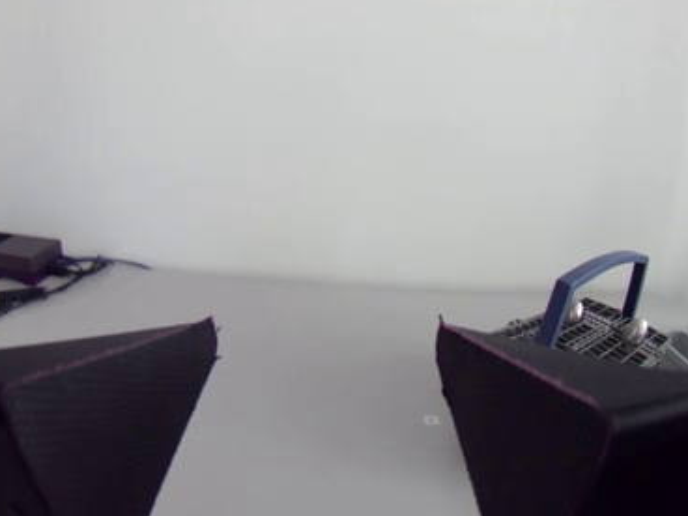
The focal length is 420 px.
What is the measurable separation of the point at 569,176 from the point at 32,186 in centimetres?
113.7

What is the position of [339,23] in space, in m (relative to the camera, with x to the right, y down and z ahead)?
(-0.009, -0.406, 0.656)

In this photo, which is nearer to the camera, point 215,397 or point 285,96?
point 215,397

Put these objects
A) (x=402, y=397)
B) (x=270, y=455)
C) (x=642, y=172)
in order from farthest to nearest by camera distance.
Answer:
(x=642, y=172)
(x=402, y=397)
(x=270, y=455)

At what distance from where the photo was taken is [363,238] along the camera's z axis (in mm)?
795

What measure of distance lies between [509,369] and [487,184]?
75.3 cm

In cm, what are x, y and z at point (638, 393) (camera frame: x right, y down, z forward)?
(4.0, 2.0, 4.6)

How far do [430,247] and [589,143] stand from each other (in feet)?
1.313

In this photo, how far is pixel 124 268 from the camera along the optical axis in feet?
2.540

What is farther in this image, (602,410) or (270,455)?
(270,455)

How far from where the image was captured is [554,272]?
0.834m

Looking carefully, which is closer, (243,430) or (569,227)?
(243,430)

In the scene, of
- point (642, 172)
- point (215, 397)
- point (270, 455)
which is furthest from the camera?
point (642, 172)

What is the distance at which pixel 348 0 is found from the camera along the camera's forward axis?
641 millimetres

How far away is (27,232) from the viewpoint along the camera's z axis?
77.0 cm

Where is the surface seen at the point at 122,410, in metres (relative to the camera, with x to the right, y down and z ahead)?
(-0.042, 0.030, 0.070)

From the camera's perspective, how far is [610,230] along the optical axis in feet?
2.647

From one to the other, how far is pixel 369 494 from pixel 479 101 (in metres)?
0.658

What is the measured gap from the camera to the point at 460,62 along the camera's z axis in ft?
2.245

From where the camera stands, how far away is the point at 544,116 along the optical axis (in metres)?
0.721

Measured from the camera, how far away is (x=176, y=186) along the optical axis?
0.749m

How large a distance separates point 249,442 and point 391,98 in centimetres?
59.0

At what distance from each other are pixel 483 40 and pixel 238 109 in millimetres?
465
